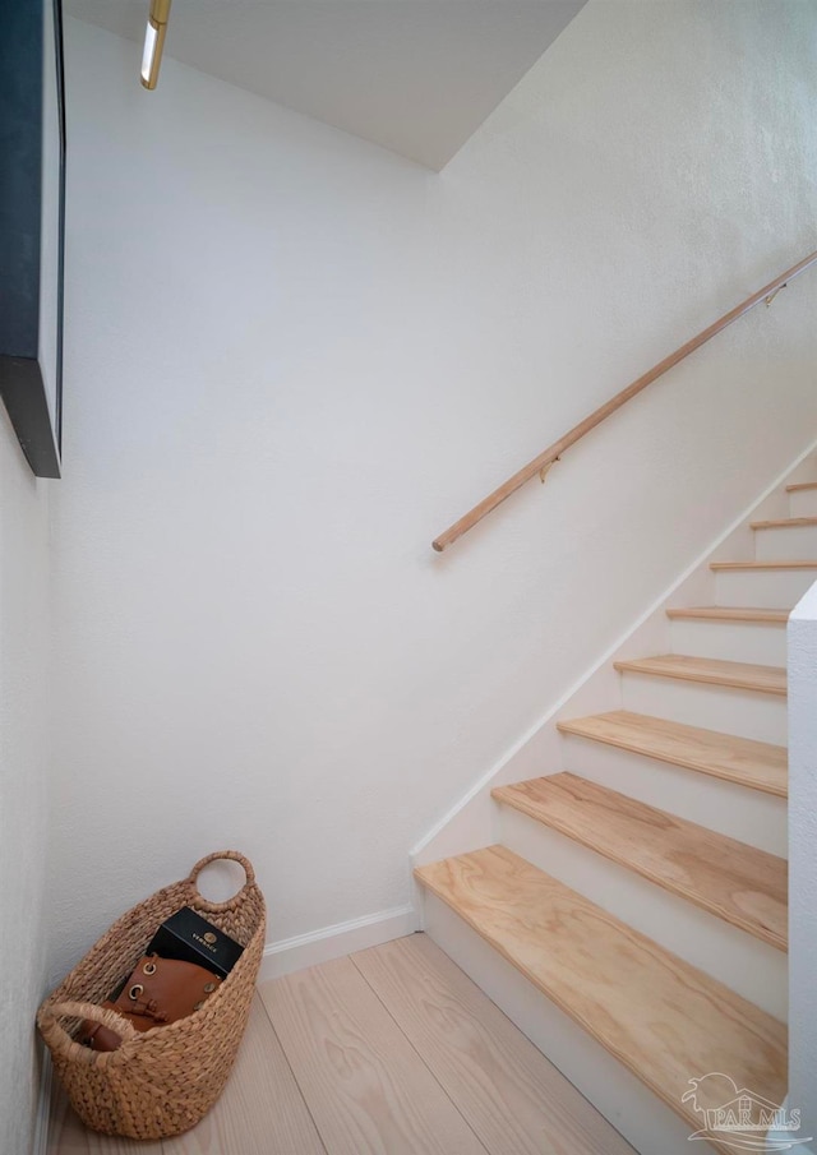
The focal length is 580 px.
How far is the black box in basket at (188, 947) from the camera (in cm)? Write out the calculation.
Opposite edges: (159, 926), (231, 971)
Real size ~ 17.9 cm
Size in pixels = sqrt((231 - 159)**2 + (971 - 926)**2) = 85 px
Distance = focal length * real size / size in pixels = 580 * 17.9 / 85 = 122.1 cm
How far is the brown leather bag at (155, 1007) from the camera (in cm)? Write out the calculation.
Opposite edges: (101, 1052), (190, 963)
Real size ~ 25.1 cm
Size in pixels = sqrt((190 - 101)**2 + (1052 - 963)**2) = 126 px
Distance = focal length * real size / size in pixels = 580 * 25.1 / 126 = 115.5 cm
